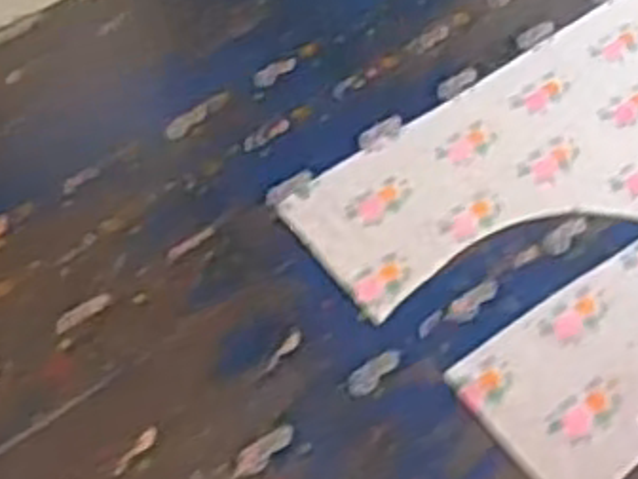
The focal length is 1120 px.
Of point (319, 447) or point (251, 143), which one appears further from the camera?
point (251, 143)

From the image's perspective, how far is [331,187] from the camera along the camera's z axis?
0.766 metres

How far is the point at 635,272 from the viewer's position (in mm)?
682

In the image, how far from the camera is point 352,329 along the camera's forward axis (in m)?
0.694

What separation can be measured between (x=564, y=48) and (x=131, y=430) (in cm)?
40.4

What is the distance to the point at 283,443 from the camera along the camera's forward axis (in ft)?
2.152

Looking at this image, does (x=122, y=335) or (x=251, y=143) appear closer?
(x=122, y=335)

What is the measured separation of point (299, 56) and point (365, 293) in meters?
0.223

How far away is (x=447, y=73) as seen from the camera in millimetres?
816

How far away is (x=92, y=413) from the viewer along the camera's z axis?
0.690 metres

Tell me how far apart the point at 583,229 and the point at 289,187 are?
0.663 feet

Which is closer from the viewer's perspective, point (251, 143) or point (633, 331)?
point (633, 331)

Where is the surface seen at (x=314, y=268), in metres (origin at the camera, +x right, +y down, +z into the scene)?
(-0.002, 0.018, 0.726)

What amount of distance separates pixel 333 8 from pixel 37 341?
334 mm

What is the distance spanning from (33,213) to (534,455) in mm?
381

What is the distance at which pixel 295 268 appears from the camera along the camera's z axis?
2.392 feet

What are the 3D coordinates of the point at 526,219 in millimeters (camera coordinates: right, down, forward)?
(136, -13, 724)

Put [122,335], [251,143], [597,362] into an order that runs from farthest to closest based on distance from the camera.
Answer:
[251,143]
[122,335]
[597,362]

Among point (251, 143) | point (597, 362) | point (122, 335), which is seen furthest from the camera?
point (251, 143)

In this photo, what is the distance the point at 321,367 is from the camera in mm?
682

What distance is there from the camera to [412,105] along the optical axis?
804mm

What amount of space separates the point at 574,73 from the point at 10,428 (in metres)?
0.441

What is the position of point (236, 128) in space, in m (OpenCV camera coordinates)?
(-0.058, -0.079, 0.806)
